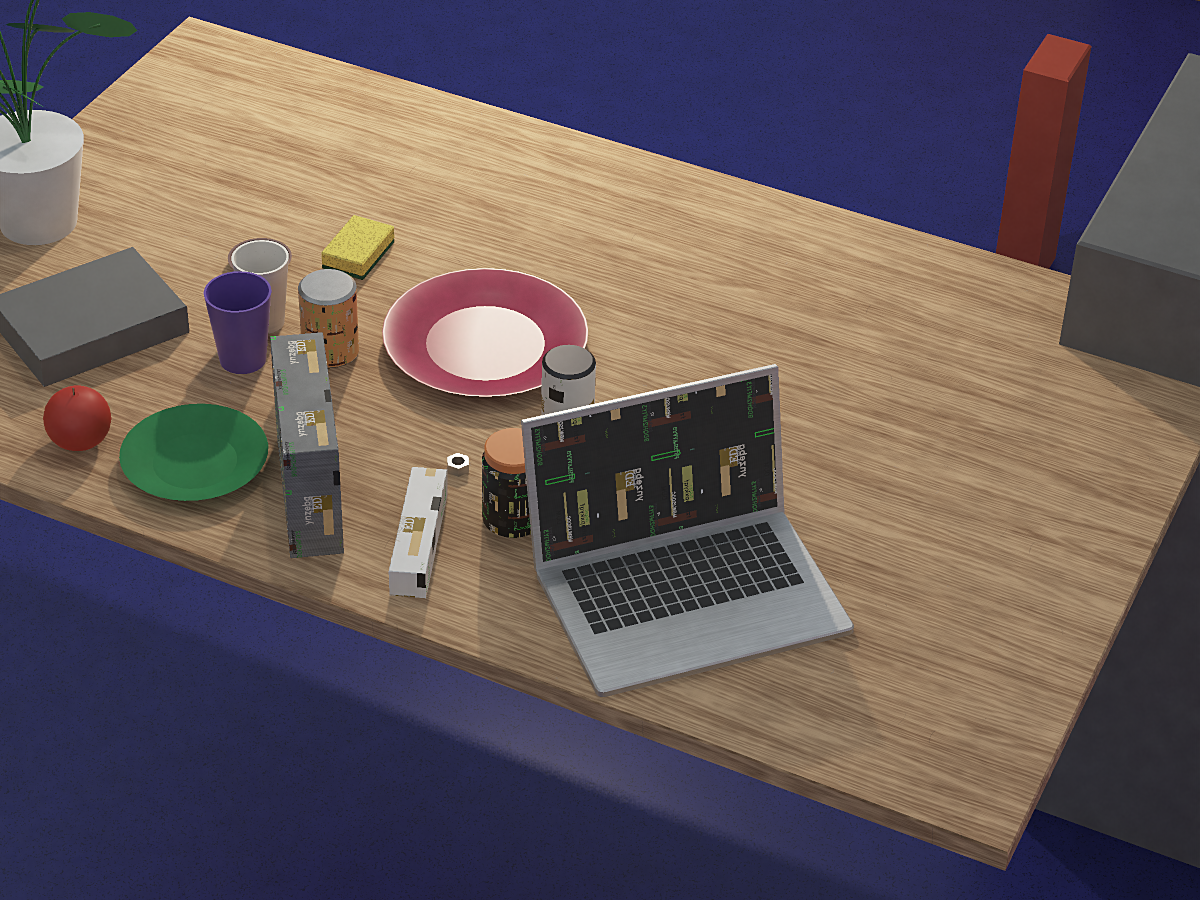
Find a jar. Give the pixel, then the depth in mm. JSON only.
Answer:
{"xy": [505, 485], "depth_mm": 3139}

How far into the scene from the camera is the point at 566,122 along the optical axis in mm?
5425

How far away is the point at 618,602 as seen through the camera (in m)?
3.103

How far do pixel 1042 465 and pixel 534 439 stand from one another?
2.225 feet

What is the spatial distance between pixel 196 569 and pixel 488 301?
1.952 ft

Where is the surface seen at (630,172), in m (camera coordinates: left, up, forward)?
(-0.043, 0.393, 3.780)

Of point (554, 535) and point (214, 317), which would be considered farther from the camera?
point (214, 317)

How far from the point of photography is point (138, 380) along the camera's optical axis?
3.406 meters

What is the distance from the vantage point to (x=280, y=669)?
4241 millimetres

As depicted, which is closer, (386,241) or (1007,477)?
(1007,477)

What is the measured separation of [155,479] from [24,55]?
0.632 meters

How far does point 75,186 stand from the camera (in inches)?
141.40

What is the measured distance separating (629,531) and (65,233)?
38.35 inches

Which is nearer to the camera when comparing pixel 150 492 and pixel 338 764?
pixel 150 492

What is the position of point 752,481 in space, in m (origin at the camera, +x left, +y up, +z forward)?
(-0.183, -0.038, 3.197)

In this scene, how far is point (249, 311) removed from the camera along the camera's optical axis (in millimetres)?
3344

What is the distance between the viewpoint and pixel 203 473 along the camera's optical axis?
3269mm

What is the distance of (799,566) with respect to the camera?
315.8 centimetres

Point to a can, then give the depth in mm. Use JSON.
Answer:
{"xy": [331, 313], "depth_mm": 3371}
